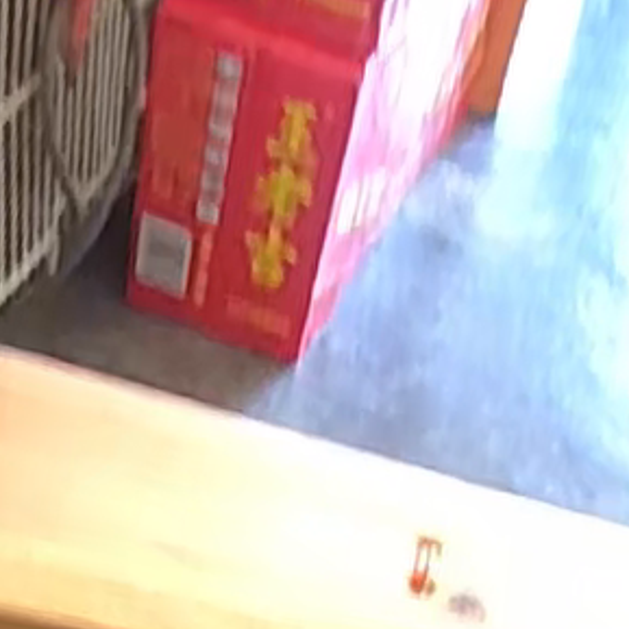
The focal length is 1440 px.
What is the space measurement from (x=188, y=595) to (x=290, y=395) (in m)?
0.396

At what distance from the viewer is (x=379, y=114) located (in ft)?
2.730

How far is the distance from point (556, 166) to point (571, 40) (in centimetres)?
20.8

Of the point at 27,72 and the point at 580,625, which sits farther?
the point at 27,72

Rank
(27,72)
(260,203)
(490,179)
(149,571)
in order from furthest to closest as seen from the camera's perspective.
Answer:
(490,179)
(260,203)
(27,72)
(149,571)

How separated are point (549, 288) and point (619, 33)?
419 millimetres

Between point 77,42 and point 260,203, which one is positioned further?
point 260,203

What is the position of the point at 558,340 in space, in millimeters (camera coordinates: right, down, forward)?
(162, 18, 968)

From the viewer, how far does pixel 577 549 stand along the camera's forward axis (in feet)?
1.705

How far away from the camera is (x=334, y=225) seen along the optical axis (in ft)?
2.771

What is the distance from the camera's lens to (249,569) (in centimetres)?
49.4

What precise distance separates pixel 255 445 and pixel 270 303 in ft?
1.120

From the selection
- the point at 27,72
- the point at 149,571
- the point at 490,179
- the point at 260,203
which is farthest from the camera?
the point at 490,179

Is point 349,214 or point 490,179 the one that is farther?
point 490,179

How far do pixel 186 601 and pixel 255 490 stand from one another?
2.30 inches

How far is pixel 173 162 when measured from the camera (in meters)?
0.841

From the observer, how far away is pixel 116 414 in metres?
0.533

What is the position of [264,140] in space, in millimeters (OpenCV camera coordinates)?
(-28, -96, 809)

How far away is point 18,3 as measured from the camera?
24.72 inches

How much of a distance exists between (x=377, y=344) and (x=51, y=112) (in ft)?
1.015

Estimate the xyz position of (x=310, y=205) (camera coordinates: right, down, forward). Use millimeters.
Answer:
(-3, -61, 821)

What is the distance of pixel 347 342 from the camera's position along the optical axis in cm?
92.1

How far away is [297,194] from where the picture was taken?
2.686ft
